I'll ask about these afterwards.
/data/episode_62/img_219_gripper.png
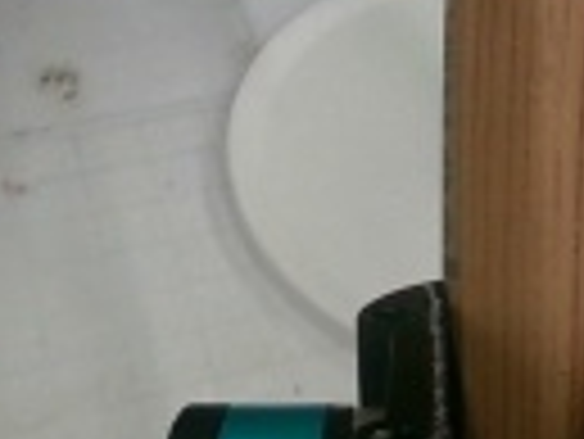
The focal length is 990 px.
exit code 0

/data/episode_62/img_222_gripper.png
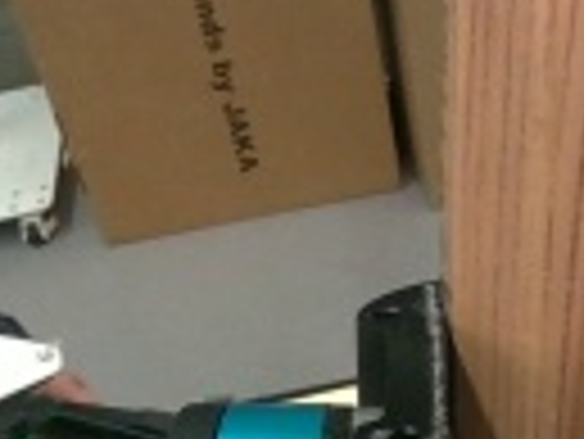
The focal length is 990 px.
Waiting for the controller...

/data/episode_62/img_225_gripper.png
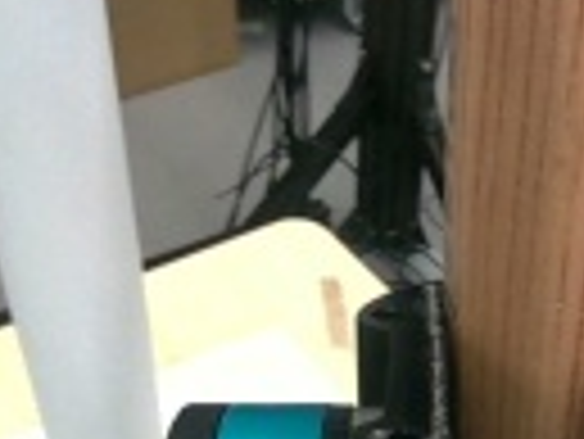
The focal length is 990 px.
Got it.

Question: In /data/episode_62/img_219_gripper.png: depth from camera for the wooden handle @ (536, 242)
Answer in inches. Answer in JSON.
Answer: {"estimate_in": 3.4}

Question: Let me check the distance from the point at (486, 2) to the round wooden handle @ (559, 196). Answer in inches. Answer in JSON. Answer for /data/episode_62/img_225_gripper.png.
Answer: {"estimate_in": 0.7}

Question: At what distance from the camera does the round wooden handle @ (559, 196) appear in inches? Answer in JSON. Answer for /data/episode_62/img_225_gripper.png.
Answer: {"estimate_in": 3.2}

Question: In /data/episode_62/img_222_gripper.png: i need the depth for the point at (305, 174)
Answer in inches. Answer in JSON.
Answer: {"estimate_in": 76.8}

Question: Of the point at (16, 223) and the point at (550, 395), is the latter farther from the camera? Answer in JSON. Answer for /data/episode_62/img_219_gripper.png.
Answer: {"estimate": false}

